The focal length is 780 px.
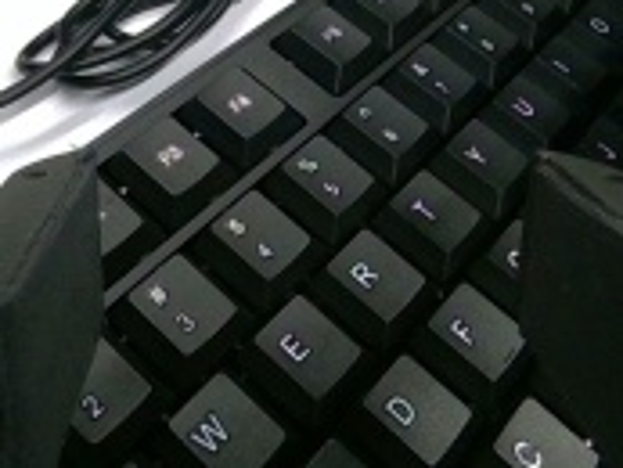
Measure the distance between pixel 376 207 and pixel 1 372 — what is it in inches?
3.69

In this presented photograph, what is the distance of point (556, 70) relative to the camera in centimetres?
17.7

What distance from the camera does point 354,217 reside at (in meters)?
0.15

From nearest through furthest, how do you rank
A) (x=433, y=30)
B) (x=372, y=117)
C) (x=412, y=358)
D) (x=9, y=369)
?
(x=9, y=369), (x=412, y=358), (x=372, y=117), (x=433, y=30)

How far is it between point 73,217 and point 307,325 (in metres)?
0.06

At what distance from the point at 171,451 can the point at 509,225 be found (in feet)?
0.26

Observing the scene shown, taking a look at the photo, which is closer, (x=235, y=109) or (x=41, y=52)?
(x=235, y=109)

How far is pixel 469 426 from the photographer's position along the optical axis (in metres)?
0.13

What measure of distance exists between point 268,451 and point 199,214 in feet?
0.14

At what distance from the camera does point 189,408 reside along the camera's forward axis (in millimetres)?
120

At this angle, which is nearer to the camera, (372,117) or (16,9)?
(372,117)

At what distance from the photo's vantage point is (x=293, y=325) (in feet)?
0.43

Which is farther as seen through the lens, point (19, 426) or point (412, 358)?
point (412, 358)

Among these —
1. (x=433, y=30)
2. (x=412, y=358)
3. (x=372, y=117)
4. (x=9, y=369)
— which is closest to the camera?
(x=9, y=369)

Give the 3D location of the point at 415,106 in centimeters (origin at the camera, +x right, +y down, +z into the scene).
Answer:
(2.2, -2.7, 16.6)

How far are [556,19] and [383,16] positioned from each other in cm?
4.7

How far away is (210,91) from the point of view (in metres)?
0.15

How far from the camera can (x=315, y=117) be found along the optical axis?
0.16m

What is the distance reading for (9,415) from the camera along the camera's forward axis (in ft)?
0.23

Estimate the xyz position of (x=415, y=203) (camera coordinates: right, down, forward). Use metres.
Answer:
(0.019, -0.006, 0.149)

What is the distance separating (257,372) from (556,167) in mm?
59

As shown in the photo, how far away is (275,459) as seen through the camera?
0.12 meters

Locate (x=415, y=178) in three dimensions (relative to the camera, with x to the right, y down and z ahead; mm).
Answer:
(20, -11, 151)
